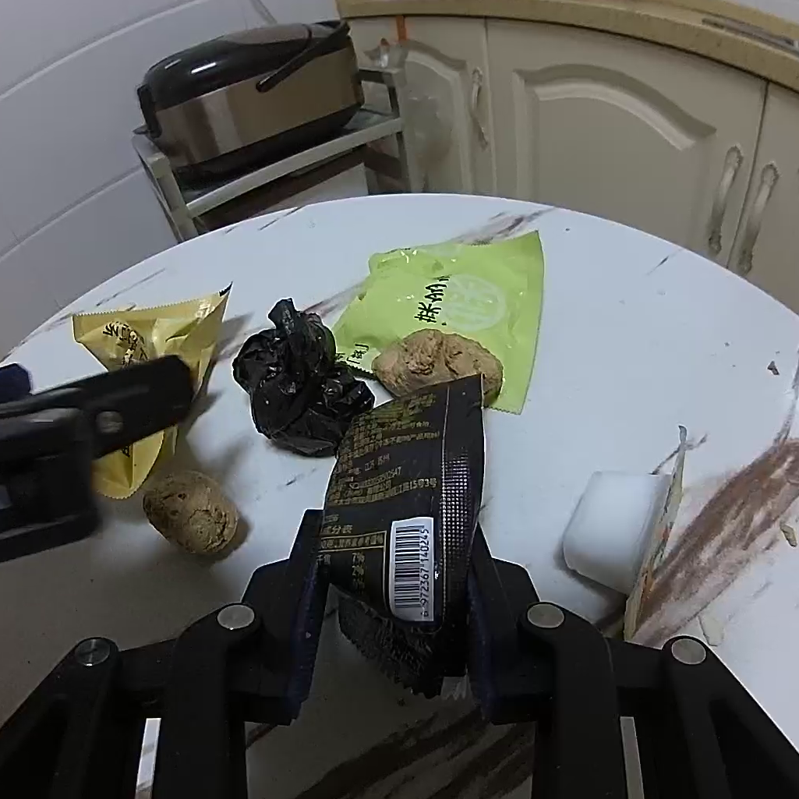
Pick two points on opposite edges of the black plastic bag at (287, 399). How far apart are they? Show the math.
Real size ≈ 3.5 cm
Opposite edges: (261, 433), (333, 343)
Size in the image = √((333 - 261)² + (433 - 343)²) = 115 px
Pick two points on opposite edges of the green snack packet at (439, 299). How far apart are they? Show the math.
Real size ≈ 6.8 cm
Opposite edges: (365, 280), (538, 326)
Size in the image = √((538 - 365)² + (326 - 280)²) = 179 px
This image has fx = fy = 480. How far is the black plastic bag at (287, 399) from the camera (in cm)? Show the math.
Distance from the camera = focal length · real size / size in the image = 480 · 3.5 / 115 = 14.6 cm
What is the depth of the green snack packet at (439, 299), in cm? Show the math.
Distance from the camera = focal length · real size / size in the image = 480 · 6.8 / 179 = 18.2 cm
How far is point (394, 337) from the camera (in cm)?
16.1
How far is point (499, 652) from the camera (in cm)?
7.2
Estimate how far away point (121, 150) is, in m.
0.73
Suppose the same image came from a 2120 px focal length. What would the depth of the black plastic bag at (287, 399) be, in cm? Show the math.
Distance from the camera = focal length · real size / size in the image = 2120 · 3.5 / 115 = 64.5 cm
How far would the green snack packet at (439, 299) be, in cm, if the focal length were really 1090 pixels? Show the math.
Distance from the camera = focal length · real size / size in the image = 1090 · 6.8 / 179 = 41.4 cm
